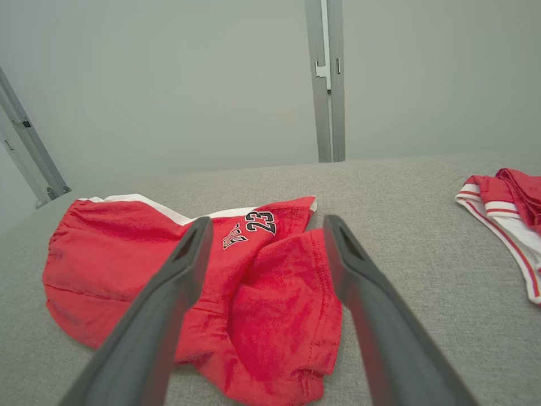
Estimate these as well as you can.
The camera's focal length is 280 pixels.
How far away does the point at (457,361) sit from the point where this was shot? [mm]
187 millimetres, roughly.
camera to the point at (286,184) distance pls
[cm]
It's about 43.0 centimetres away.
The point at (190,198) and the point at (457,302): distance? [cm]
Straight line: 35.8 centimetres.
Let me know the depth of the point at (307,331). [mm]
199 millimetres.
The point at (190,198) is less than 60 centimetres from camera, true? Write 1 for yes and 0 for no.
1
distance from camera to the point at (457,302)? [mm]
220 millimetres or so.
